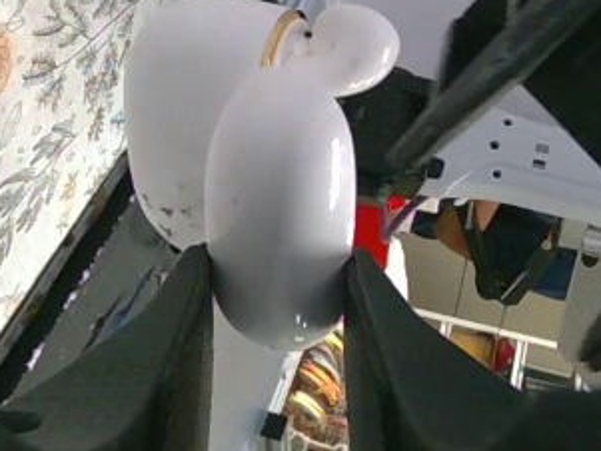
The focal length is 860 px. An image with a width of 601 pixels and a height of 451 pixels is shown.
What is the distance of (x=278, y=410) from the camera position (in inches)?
40.27

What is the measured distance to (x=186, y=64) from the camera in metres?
0.138

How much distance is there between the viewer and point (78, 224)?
437 mm

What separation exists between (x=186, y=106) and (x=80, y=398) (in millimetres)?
65

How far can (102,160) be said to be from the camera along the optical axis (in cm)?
44.4

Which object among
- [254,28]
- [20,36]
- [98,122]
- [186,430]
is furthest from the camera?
[98,122]

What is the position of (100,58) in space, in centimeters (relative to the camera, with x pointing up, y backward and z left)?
(8.2, -41.4, 9.8)

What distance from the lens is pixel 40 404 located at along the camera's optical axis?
0.266ft

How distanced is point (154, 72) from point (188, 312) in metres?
0.047

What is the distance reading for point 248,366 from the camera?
848 millimetres

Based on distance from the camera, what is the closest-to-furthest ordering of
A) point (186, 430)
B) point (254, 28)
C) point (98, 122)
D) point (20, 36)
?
point (186, 430) < point (254, 28) < point (20, 36) < point (98, 122)

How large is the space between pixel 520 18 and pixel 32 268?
0.965 feet

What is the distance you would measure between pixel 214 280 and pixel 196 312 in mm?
22

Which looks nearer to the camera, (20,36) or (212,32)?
(212,32)

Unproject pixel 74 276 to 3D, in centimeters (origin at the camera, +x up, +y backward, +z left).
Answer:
(-2.5, -44.5, 11.6)

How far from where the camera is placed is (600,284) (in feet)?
3.909

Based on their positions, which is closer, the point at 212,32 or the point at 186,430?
the point at 186,430

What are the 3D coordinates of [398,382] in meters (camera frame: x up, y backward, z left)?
(-0.016, -0.088, -0.010)

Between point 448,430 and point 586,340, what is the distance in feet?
0.333

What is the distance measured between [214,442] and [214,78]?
0.677 meters

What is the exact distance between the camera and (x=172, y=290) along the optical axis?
12.1 centimetres

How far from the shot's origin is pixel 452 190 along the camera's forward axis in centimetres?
55.2

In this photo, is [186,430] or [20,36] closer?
[186,430]
